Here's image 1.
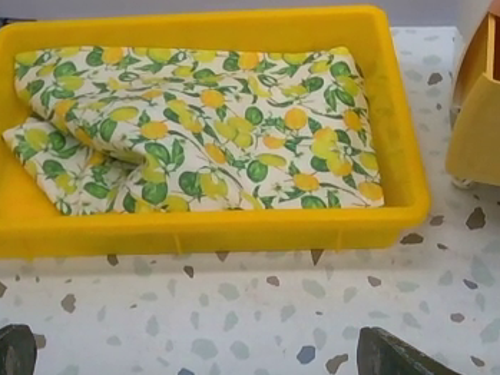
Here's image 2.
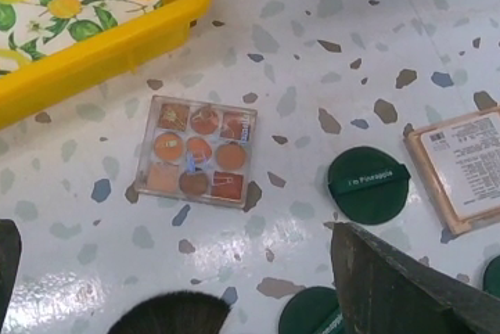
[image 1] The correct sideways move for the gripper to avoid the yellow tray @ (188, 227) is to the right.
